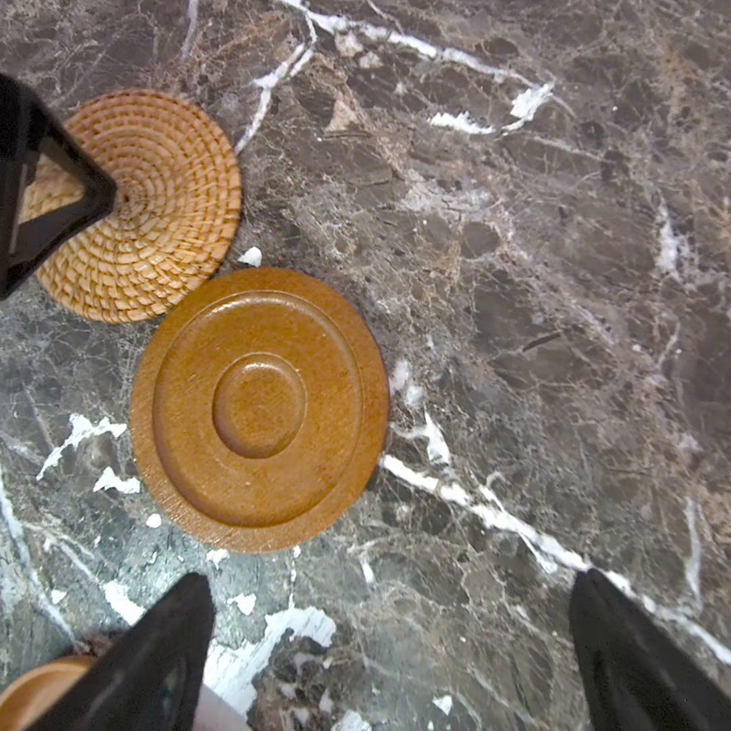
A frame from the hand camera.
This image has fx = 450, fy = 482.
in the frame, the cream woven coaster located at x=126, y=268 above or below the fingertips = above
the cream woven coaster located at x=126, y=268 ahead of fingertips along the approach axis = 13.7 centimeters
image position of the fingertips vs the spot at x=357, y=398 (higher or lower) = lower
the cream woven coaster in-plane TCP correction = left by 11.6 centimeters / up by 2.2 centimeters
